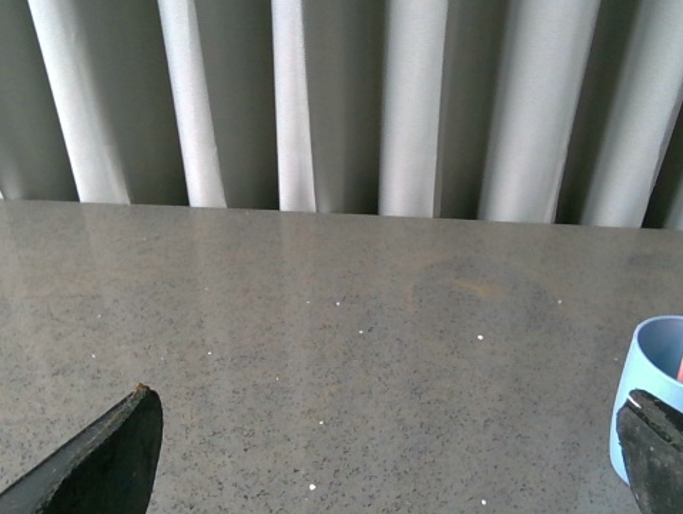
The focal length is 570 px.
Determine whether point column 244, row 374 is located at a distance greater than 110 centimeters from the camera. No
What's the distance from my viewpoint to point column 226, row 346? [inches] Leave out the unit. 19.6
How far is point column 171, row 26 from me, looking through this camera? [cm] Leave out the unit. 62.9
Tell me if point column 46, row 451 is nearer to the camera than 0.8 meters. Yes
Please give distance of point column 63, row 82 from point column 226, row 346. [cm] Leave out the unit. 39.7
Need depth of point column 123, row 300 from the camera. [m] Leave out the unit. 0.560
